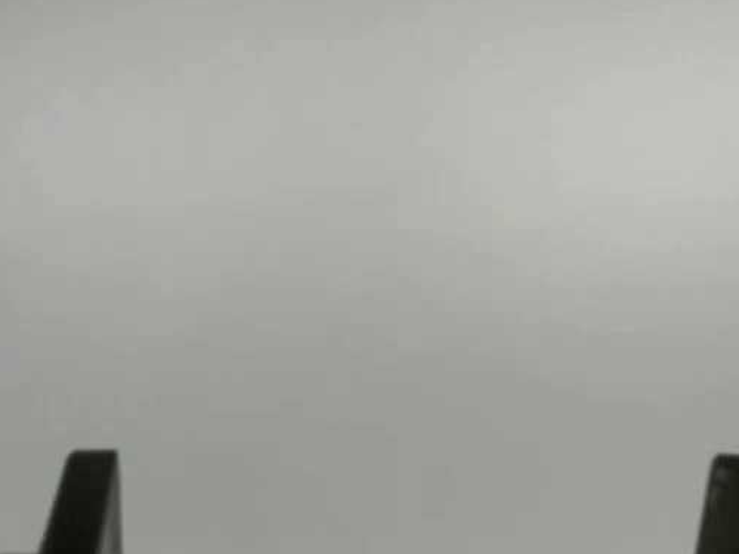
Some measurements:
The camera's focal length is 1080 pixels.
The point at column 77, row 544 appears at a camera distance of 12 centimetres.
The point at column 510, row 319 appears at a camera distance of 45 centimetres.
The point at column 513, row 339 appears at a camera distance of 44 centimetres.
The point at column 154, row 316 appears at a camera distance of 39 centimetres.
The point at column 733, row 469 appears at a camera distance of 16 centimetres.
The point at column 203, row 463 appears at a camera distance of 39 centimetres.
